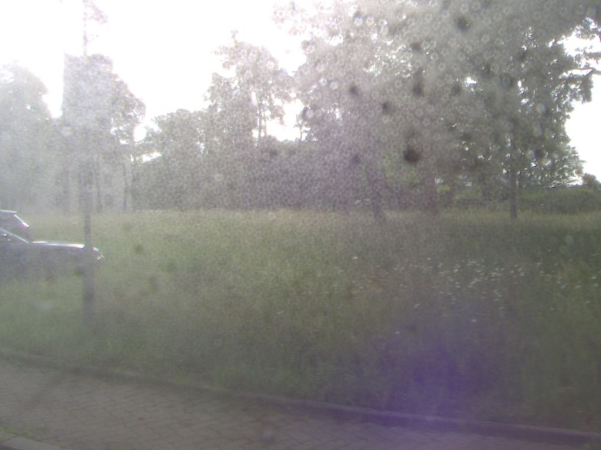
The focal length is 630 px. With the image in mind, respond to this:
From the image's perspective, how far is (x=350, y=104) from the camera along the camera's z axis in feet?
96.5

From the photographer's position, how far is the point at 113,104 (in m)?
6.85

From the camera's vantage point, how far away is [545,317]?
5.82 m

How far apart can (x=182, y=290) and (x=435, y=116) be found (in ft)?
102

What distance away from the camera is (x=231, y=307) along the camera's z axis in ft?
20.8

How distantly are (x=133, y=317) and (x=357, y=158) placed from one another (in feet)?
79.7

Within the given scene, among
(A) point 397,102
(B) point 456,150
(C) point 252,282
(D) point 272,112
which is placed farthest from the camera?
(D) point 272,112

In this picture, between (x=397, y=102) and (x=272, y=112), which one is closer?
(x=397, y=102)

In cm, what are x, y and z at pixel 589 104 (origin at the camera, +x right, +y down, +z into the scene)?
(1036, -417, 2147)

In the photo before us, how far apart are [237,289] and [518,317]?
2986 mm

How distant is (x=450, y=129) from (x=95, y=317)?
28089mm

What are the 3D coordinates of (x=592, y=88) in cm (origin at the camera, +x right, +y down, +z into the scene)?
(999, -449, 2047)

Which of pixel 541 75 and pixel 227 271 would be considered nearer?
pixel 227 271

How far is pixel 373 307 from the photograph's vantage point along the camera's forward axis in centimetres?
602

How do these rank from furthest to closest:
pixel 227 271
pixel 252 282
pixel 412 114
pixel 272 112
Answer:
pixel 272 112
pixel 412 114
pixel 227 271
pixel 252 282

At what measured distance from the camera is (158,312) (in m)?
6.49

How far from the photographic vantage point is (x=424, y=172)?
121ft

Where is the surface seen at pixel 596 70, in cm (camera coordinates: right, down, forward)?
(918, -460, 1852)

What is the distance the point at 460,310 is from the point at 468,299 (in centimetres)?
92

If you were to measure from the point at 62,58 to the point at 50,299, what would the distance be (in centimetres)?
304

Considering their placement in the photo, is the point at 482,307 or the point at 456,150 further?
the point at 456,150

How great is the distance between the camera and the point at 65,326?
269 inches

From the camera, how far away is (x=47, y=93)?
252 feet
